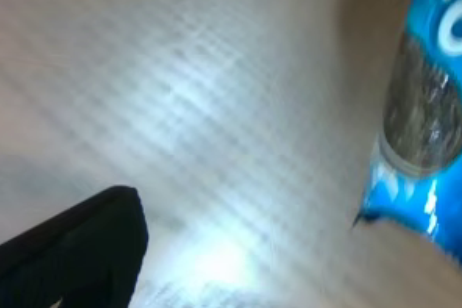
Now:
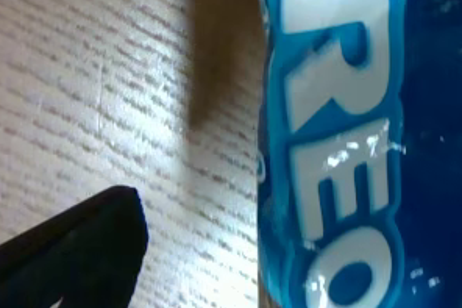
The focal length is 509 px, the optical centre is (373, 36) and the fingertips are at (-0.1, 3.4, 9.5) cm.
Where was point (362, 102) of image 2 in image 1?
out of view
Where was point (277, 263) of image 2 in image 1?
[425, 10]
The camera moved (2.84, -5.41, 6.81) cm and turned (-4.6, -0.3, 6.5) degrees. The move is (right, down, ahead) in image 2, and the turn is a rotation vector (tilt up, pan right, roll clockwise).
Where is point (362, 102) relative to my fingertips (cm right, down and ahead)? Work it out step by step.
In image 1: out of view, so can't triangulate
Estimated depth: about 7.0 cm
Right of the camera = (x - centre x) * depth / focal length = (362 - 373) * 7.0 / 509 = -0.2 cm
Down from the camera = (y - centre y) * depth / focal length = (102 - 36) * 7.0 / 509 = 0.9 cm
From the fingertips = (right, down, depth) - fingertips = (-0.2, 0.9, 7.0) - (-0.1, 3.4, 9.5) = (-0.1, -2.5, -2.5) cm
Between the fingers? no
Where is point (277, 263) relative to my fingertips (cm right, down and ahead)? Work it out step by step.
In image 1: (425, 10)
Lens distortion: small
Without the rotation = (425, 10) rotated by (4.6, 0.3, -6.5) degrees = (422, -37)
Parallax in y = -37 - 263 = -300 px
Pixels from centre = -37 - 36 = -73 px
Depth = (focal length * move down - pixels from centre * move ahead) / parallax = (509 * (-5.41) - (-73) * 6.81) / (-300) = (-2753.69 - (-497.13)) / (-300) = -2256.56 / (-300) = 7.5 cm
Right of the camera = (x - centre x) * depth / focal length = (277 - 373) * 7.5 / 509 = -1.4 cm
Down from the camera = (y - centre y) * depth / focal length = (263 - 36) * 7.5 / 509 = 3.3 cm
From the fingertips = (right, down, depth) - fingertips = (-1.4, 3.3, 7.5) - (-0.1, 3.4, 9.5) = (-1.3, -0.1, -2.0) cm
Between the fingers? yes
